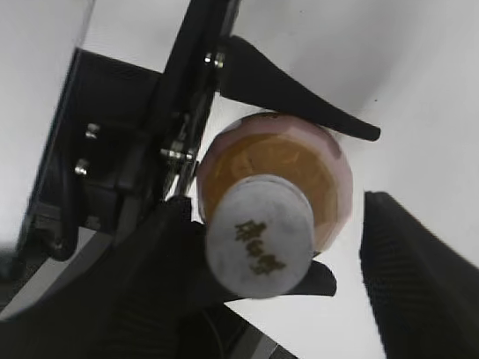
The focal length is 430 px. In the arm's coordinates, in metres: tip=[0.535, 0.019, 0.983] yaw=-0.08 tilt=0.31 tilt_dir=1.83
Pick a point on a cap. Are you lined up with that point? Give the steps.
Cap: pixel (260, 239)
Where the gripper would land: (277, 225)
Error right in the picture ~ -0.003 m
Error up in the picture ~ 0.002 m
Picture right, in the arm's axes = (cos(yaw), sin(yaw)) = (cos(-0.08), sin(-0.08)) = (0.997, -0.080)
Picture up, in the arm's axes = (-sin(yaw), cos(yaw)) = (0.080, 0.997)
Move = error right * picture right + error up * picture up = -0.003 * (0.997, -0.080) + 0.002 * (0.080, 0.997) = (-0.003, 0.002) m
Target = tip + move = (0.535, 0.019) + (-0.003, 0.002) = (0.532, 0.021) m
Length of the move = sqrt((-0.003)**2 + 0.002**2) = 0.004 m
Lined up (within 0.02 m)? 0.004 < 0.02, so yes
